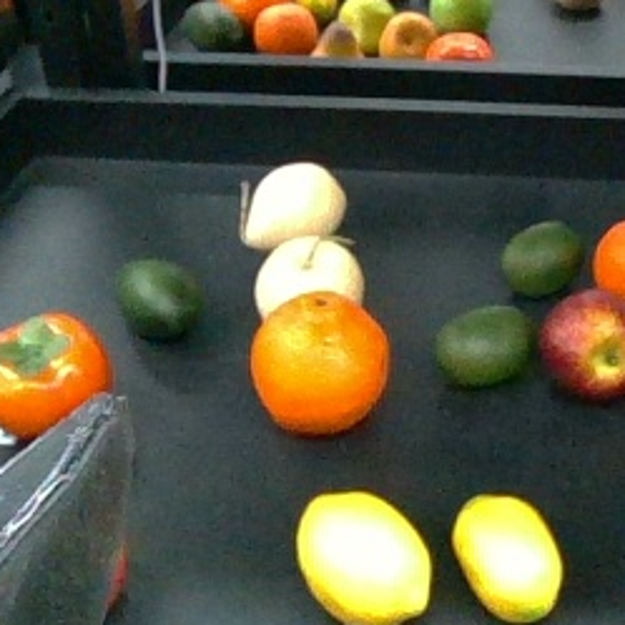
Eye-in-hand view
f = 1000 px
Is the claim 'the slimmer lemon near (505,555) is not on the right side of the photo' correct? no
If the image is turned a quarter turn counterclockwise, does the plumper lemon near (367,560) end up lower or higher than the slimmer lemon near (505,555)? lower
